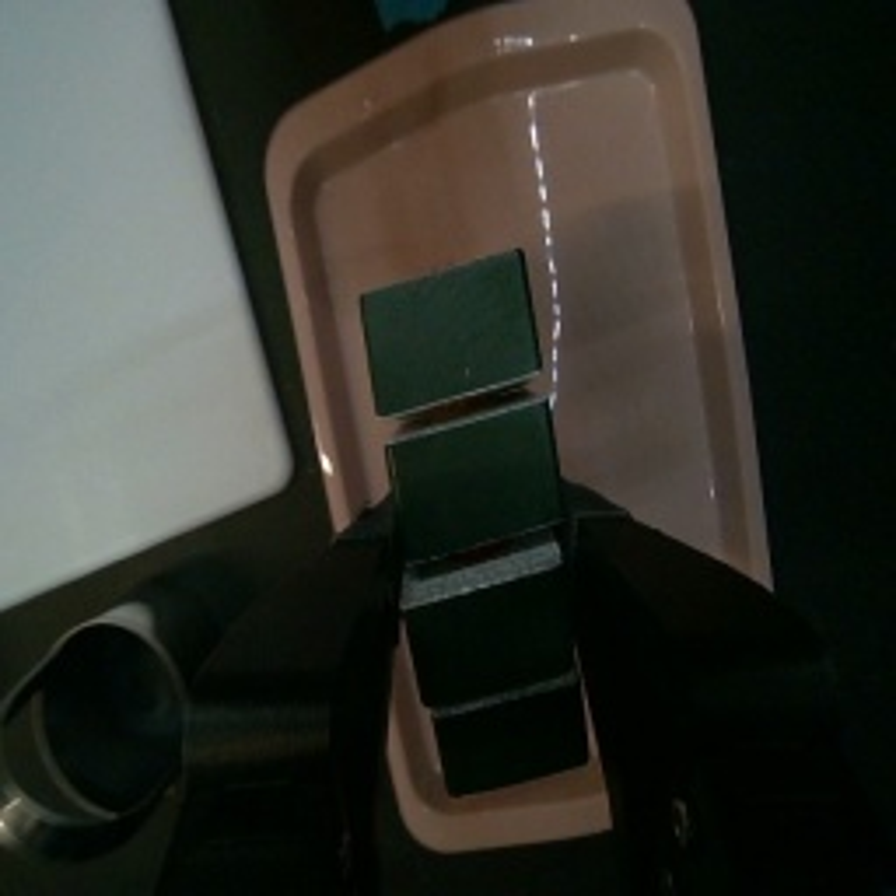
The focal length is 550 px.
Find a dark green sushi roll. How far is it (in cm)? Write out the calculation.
Pixel: (456, 348)
Endpoints: (368, 357), (530, 312)
Apparent size = sqrt((530 - 368)^2 + (357 - 312)^2) = 168 px
Real size ≈ 3.1 cm
Depth = focal length * real size / apparent size = 550 * 3.1 / 168 = 10.1 cm
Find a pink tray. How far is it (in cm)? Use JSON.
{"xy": [631, 215], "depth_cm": 19.5}
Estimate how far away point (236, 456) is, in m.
0.209
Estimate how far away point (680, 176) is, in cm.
19.0
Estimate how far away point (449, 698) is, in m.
0.106
